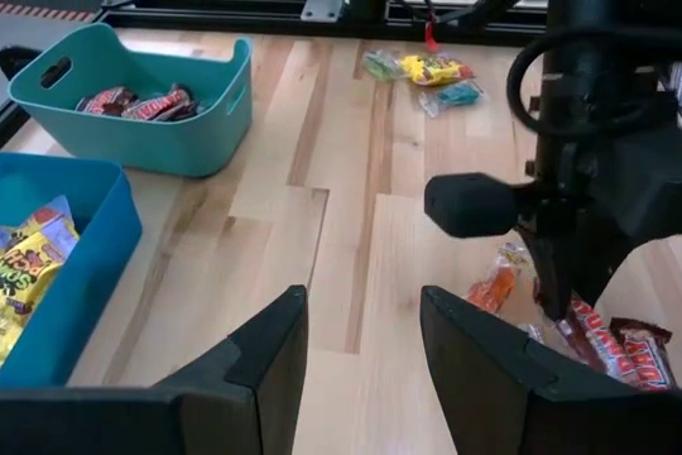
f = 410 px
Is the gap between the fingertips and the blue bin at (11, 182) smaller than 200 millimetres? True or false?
False.
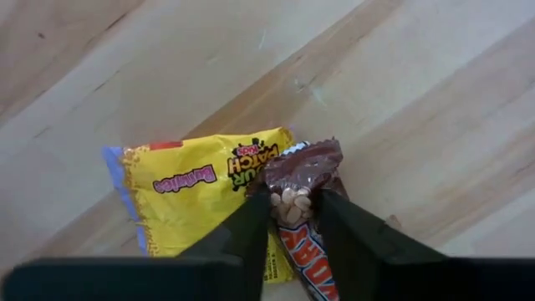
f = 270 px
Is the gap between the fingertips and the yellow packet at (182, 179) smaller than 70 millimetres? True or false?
True.
